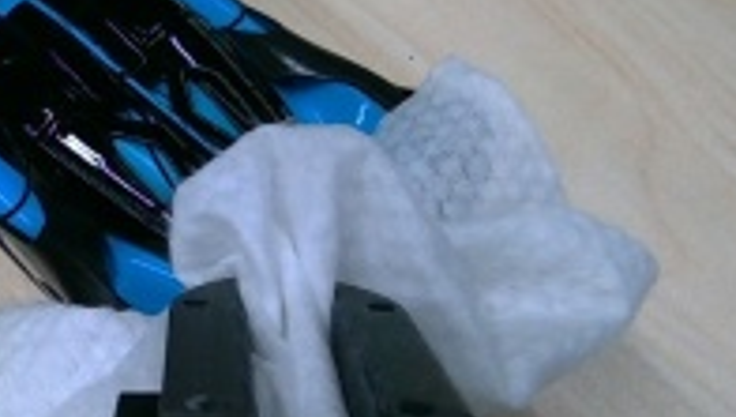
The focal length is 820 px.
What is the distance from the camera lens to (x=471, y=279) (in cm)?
11.0

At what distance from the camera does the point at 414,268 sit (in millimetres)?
103

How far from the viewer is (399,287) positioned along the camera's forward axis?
0.335 ft

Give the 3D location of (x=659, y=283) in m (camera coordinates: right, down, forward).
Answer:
(0.051, 0.014, 0.159)

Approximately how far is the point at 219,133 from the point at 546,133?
0.067 metres

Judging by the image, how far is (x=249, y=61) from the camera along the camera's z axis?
0.493ft

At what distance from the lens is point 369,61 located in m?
0.182

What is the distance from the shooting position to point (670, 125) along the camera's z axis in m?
0.177

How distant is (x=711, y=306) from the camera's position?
0.516ft

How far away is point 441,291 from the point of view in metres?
0.103

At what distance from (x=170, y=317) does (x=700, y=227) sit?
0.370 ft

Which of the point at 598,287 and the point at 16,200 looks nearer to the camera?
the point at 598,287

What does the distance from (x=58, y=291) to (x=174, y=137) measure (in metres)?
0.034

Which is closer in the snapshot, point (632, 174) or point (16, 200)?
point (16, 200)

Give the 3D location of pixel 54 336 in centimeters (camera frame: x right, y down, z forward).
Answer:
(-4.0, 1.6, 9.9)

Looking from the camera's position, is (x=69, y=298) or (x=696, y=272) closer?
(x=69, y=298)

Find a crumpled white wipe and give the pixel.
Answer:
[452, 216]

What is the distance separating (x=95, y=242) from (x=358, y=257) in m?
0.050
